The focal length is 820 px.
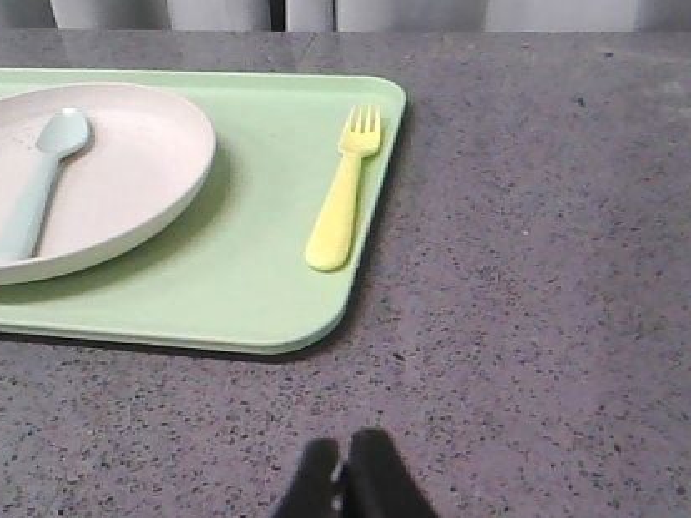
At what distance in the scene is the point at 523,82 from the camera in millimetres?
566

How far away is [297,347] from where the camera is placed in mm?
362

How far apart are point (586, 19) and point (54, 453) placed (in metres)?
0.500

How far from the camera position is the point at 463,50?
0.613 m

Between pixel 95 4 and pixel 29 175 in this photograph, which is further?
pixel 95 4

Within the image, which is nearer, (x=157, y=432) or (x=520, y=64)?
(x=157, y=432)

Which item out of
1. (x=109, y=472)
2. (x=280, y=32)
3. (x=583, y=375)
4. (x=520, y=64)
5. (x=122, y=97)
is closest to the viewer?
(x=109, y=472)

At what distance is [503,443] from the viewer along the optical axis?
32.3 centimetres

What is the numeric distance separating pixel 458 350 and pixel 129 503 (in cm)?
15.3

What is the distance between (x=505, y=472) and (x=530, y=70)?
1.138ft

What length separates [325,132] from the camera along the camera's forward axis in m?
0.527

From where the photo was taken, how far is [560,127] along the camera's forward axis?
0.514 meters

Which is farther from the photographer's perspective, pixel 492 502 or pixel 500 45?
pixel 500 45

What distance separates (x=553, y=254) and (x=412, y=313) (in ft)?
0.274

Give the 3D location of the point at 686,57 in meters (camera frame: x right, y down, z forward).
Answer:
(0.236, -0.139, 0.574)

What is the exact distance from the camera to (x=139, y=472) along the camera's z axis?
1.072 feet

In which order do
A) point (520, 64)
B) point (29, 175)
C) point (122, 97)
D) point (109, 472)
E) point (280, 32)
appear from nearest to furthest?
1. point (109, 472)
2. point (29, 175)
3. point (122, 97)
4. point (520, 64)
5. point (280, 32)

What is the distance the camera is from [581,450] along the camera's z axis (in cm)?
31.9

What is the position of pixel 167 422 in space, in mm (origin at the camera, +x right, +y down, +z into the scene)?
(-75, 69, 346)

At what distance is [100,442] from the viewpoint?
34.1 centimetres

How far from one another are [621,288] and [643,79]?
0.223 m

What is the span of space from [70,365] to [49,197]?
13.8cm

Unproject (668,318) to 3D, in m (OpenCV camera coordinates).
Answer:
(0.146, 0.027, 0.372)
